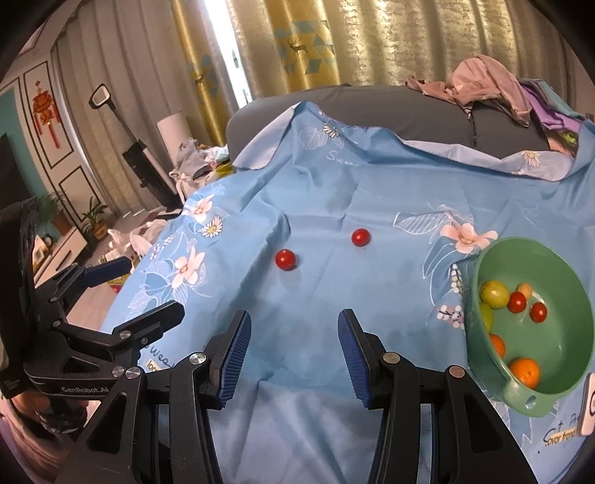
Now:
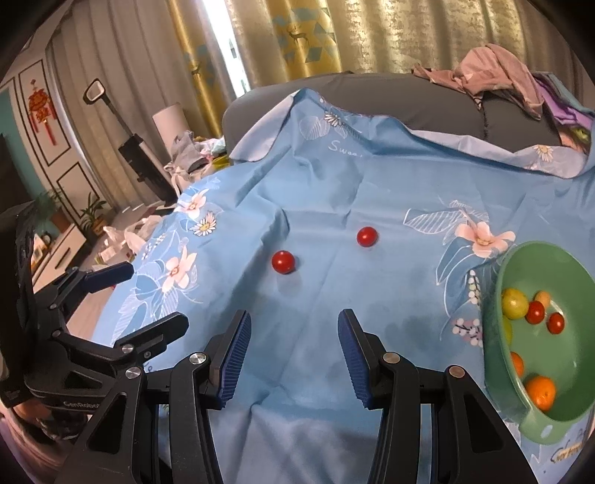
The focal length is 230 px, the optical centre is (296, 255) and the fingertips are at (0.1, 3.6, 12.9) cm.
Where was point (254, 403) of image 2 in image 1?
[260, 380]
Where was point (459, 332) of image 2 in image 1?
[442, 317]
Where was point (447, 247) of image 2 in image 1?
[433, 245]
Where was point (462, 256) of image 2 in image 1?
[445, 252]
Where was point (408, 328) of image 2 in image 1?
[397, 315]
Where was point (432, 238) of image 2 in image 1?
[420, 238]
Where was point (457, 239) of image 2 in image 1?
[442, 238]
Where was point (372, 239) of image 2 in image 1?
[365, 240]
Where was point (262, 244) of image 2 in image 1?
[266, 244]
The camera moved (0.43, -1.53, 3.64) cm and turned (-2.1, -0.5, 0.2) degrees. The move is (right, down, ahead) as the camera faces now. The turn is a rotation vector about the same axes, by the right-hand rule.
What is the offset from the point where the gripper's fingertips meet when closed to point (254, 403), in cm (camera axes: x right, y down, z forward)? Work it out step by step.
In image 1: (260, 380)
Lens distortion: too large to triangulate
Estimated depth ≈ 17.3 cm
Right of the camera ≈ -3.8 cm
Down from the camera ≈ 13.3 cm
Offset = (right, down, depth) - fingertips = (-3.8, 13.3, 17.3) - (0.1, 3.6, 12.9) = (-3.9, 9.7, 4.4) cm
If I closed now, would that point be between the fingertips? no
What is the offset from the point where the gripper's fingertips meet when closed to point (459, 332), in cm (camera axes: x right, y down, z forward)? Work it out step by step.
In image 1: (442, 317)
Lens distortion: too large to triangulate
Estimated depth ≈ 17.5 cm
Right of the camera ≈ 16.1 cm
Down from the camera ≈ 7.6 cm
Offset = (right, down, depth) - fingertips = (16.1, 7.6, 17.5) - (0.1, 3.6, 12.9) = (16.0, 4.0, 4.6) cm
If I closed now, would that point be between the fingertips? no
